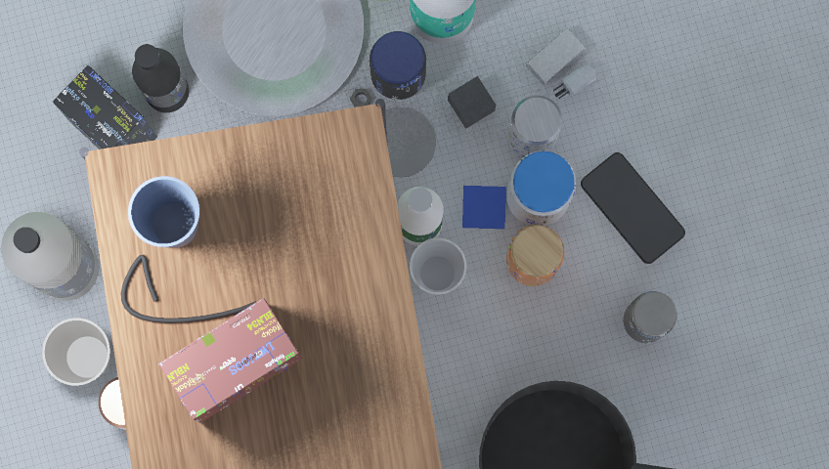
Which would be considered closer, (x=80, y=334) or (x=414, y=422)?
(x=414, y=422)

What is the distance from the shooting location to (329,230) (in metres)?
2.300

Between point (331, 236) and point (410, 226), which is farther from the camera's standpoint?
point (410, 226)

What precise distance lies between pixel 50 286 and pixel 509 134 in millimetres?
635

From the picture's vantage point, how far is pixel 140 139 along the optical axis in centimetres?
288.7

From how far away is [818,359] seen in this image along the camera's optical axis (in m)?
2.924

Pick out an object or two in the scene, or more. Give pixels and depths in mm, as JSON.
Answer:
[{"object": "charger", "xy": [577, 80], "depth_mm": 2938}, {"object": "jar", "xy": [650, 317], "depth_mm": 2820}]

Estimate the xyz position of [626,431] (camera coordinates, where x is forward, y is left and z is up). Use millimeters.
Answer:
(2819, -271, -253)

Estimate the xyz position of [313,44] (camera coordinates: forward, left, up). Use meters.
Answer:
(2.973, 0.137, 0.257)

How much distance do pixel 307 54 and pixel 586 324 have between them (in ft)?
1.717

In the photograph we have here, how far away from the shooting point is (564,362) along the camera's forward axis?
115.09 inches

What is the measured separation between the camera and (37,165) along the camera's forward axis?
9.696ft

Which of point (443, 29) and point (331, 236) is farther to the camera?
point (443, 29)

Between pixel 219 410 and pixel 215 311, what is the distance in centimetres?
10.4

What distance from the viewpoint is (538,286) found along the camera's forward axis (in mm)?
2936

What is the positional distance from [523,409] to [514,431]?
3.1cm

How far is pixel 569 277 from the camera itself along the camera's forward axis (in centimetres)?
293.8

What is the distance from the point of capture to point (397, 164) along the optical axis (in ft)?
9.686
